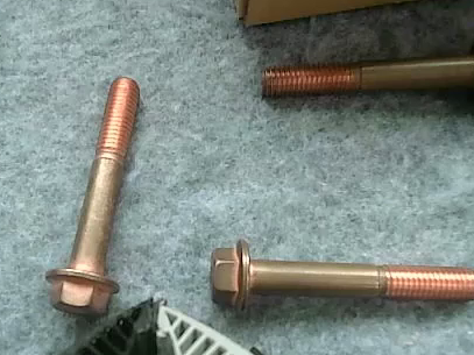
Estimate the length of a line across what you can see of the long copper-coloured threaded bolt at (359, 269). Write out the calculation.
Actual size: about 6.6 cm
Endpoints: (211, 275), (444, 267)
Apparent size = sqrt((444 - 211)^2 + (275 - 267)^2) = 233 px
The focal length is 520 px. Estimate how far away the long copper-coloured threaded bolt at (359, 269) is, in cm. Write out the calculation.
Distance from the camera = focal length * actual size / apparent size = 520 * 6.6 / 233 = 14.7 cm
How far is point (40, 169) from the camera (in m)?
0.166
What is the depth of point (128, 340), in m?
0.111
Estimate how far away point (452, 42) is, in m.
0.171
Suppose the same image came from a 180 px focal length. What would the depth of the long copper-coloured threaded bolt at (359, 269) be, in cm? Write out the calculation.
Distance from the camera = focal length * actual size / apparent size = 180 * 6.6 / 233 = 5.1 cm
